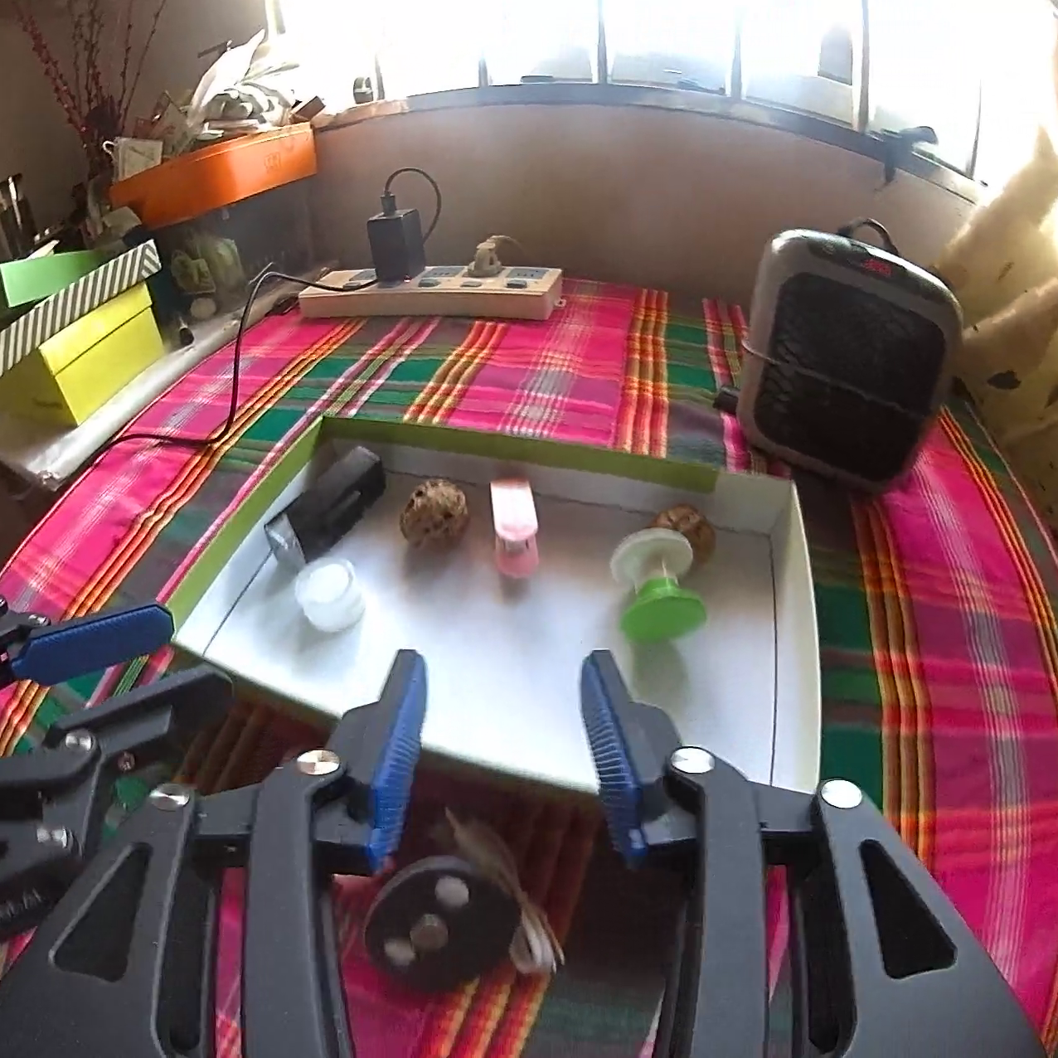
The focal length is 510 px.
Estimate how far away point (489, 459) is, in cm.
24.5
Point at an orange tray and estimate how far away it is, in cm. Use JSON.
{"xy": [205, 180], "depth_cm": 38.1}
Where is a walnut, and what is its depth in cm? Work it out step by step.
Location: (435, 516)
Endpoints: (434, 479), (434, 547)
Size in pixels = 547 - 479 = 68 px
Real size ≈ 3.0 cm
Depth = focal length · real size / size in pixels = 510 · 3.0 / 68 = 22.5 cm
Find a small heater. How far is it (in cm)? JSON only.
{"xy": [850, 345], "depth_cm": 19.4}
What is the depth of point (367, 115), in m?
0.46
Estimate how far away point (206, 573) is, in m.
0.19
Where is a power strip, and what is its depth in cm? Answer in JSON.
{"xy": [444, 288], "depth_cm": 40.9}
